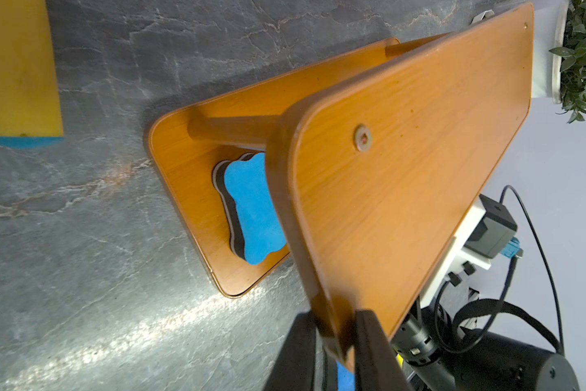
delta to the yellow handle (gripper frame) (cm)	left 13 / up 6 / forward 5
